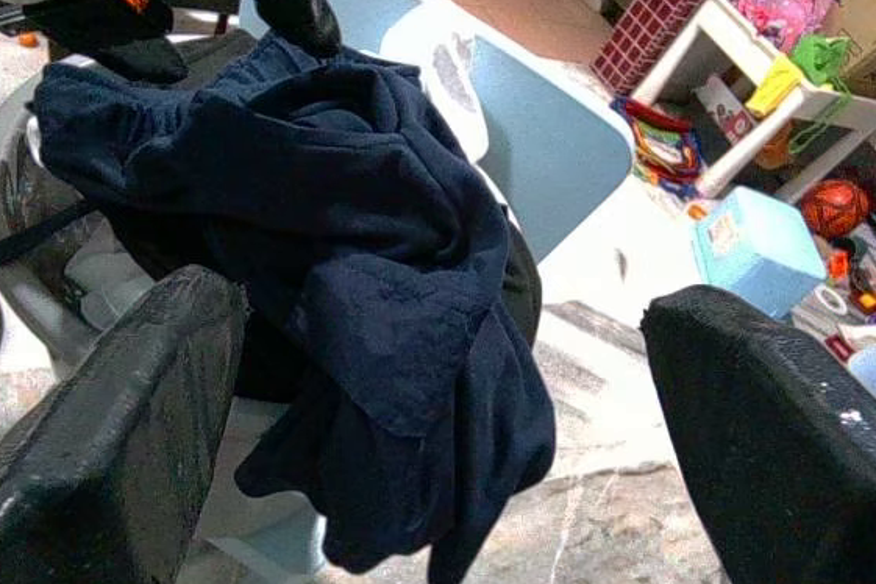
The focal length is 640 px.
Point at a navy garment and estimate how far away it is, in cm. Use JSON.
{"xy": [333, 194], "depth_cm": 26.5}
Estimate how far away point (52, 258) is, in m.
0.322
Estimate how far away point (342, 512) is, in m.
0.263
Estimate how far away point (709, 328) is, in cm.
8.3
